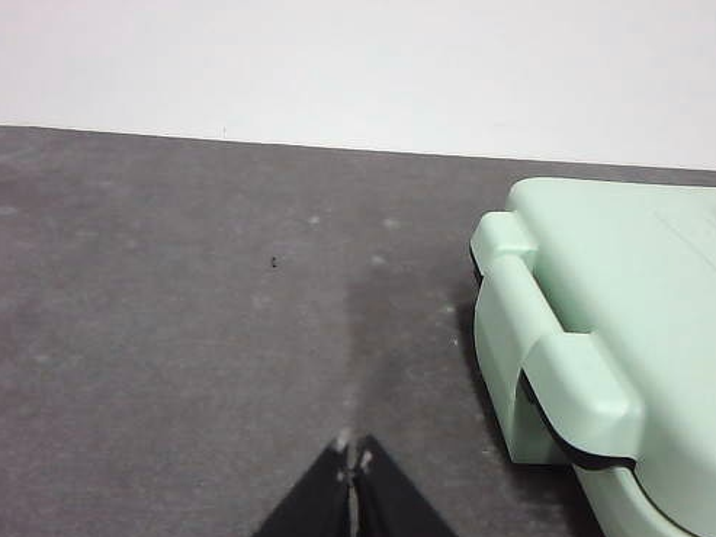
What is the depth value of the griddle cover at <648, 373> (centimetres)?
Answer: 22.9
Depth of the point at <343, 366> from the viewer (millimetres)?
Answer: 363
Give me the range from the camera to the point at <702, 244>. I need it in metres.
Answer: 0.328
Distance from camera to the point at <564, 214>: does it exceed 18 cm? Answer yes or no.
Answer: Yes.
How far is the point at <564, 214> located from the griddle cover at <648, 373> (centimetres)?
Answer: 14.1
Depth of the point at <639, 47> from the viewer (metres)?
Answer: 0.687
